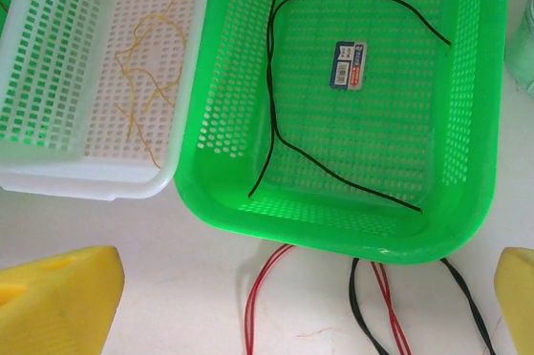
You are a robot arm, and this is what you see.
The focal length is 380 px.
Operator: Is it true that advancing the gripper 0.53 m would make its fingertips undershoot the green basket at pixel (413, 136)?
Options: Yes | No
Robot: No
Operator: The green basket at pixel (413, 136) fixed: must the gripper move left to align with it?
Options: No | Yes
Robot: No
